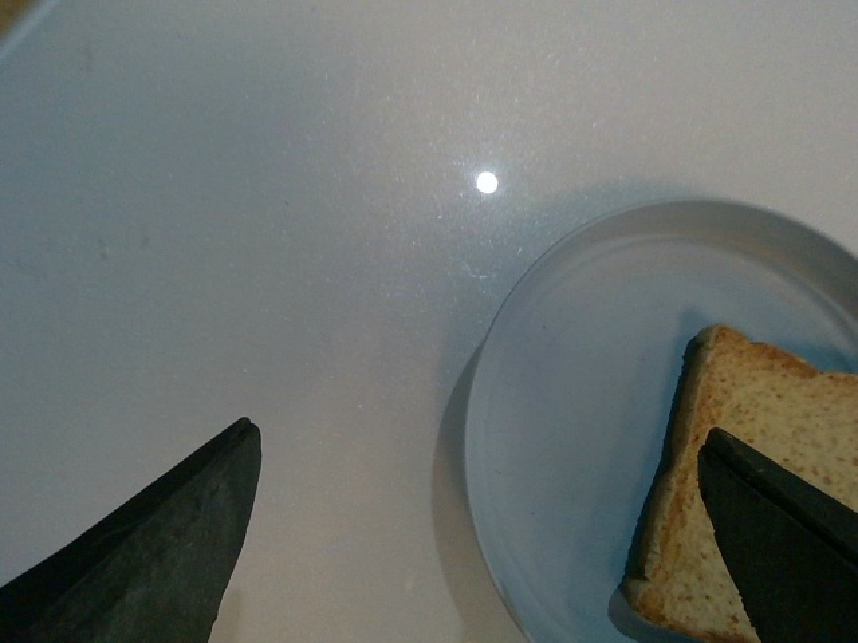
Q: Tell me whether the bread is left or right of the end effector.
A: Right
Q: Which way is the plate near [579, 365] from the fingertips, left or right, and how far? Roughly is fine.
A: Right: 54 millimeters
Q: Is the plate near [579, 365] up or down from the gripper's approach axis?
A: Down
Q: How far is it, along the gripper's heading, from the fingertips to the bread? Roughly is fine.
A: 88 millimeters
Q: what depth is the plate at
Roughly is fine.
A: 221 millimeters
